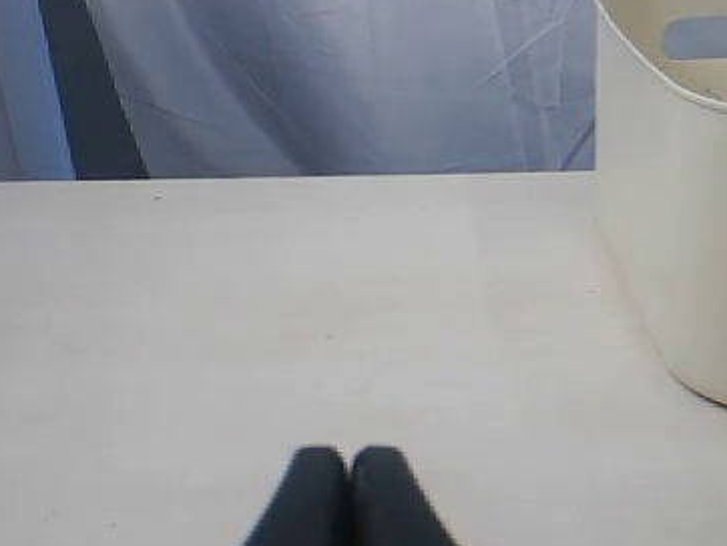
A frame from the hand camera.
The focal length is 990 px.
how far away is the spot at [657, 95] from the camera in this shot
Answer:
It's roughly 42.2 centimeters from the lens.
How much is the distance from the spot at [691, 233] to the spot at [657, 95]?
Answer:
About 6.0 centimeters.
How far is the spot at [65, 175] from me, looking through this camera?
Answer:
Approximately 114.2 centimeters.
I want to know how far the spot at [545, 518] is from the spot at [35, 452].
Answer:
~22.2 centimeters
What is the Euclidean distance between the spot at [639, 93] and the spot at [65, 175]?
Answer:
Best guess: 83.7 centimeters.
